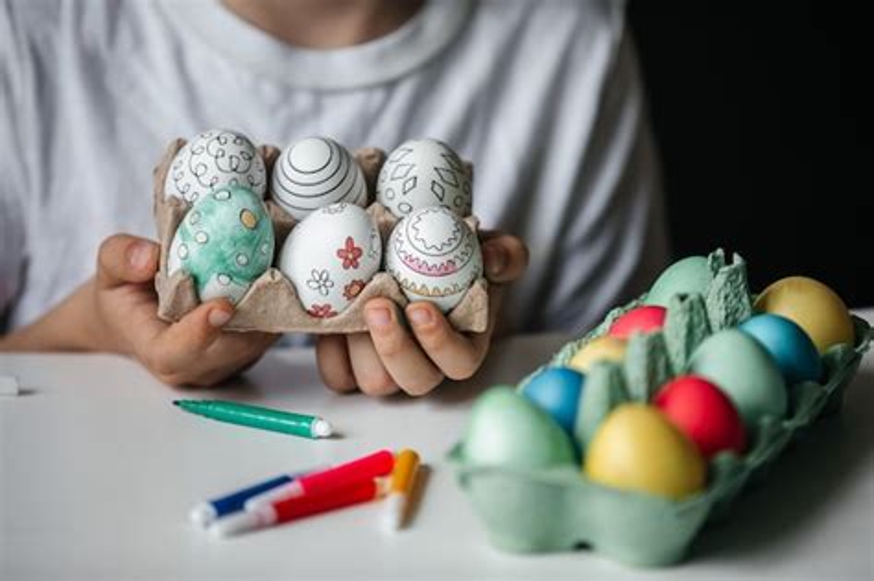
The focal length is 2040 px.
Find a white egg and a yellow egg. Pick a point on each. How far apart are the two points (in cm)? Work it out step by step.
White egg: pixel (330, 257), depth ≈ 93.4 cm
Yellow egg: pixel (644, 454), depth ≈ 76.7 cm
Gap in the image plane ≈ 14.8 cm
Depth gap = 93.4 - 76.7 = 16.7 cm
Straight-line distance = sqrt(gap in the image plane^2 + depth gap^2) = sqrt(14.8^2 + 16.7^2) = 22.3 cm
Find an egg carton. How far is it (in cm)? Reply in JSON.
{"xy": [275, 286], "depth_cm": 93.6}
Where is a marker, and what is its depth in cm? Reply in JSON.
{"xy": [294, 509], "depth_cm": 84.3}
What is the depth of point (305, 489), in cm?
85.4
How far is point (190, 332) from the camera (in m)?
0.949
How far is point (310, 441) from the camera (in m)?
0.933
